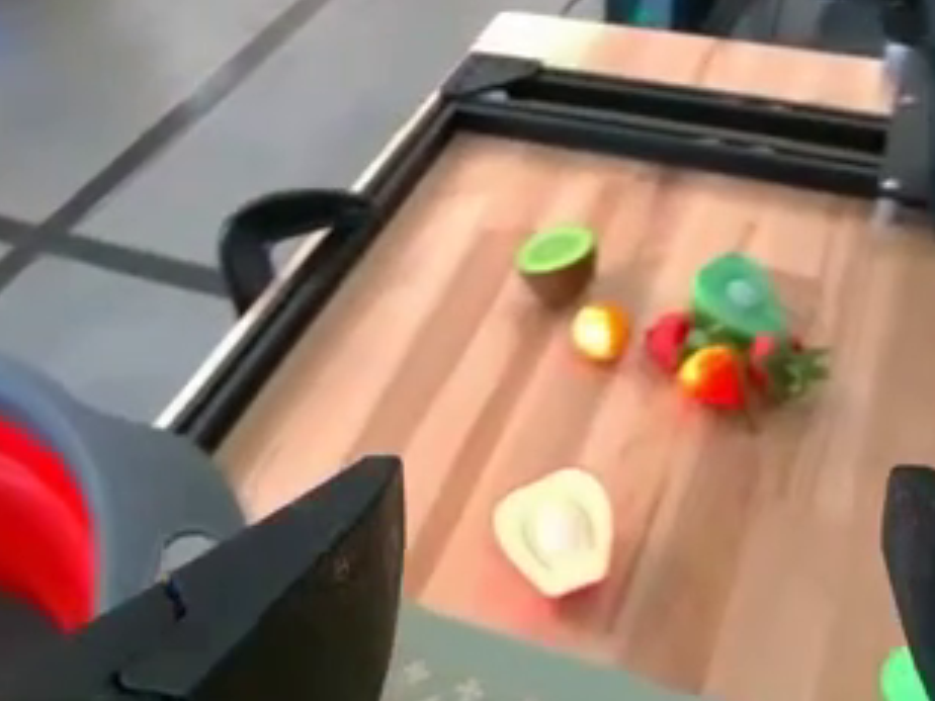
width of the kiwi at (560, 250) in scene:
4.4 centimetres
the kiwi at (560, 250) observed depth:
57.4 centimetres
